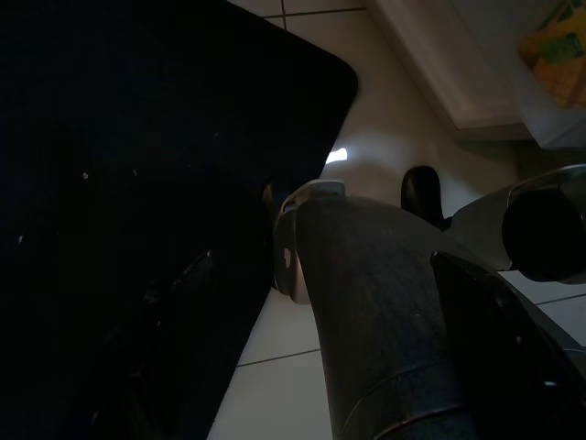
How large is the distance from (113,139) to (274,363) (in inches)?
17.88

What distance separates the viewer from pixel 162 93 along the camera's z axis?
547 millimetres

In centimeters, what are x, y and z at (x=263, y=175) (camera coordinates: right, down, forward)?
(-4.7, -7.4, 58.9)

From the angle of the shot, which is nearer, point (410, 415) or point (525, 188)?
point (410, 415)

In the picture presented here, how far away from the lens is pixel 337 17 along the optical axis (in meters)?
0.569

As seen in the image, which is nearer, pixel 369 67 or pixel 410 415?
pixel 410 415

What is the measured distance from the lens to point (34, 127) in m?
0.524

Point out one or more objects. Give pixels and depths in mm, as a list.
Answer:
- black mat [138,183]: 558 mm

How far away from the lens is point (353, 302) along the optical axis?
0.136 m

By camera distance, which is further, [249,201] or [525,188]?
[249,201]

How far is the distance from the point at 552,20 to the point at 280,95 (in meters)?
0.376

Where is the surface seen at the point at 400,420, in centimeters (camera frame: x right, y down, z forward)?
(2.8, 5.1, 9.2)

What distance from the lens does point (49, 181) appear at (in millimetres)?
538

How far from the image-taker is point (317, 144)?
0.599 meters

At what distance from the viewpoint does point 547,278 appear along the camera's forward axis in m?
0.320

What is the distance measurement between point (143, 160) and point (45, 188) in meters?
0.148

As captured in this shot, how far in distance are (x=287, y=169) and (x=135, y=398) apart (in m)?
0.546

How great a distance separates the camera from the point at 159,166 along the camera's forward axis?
0.559 meters
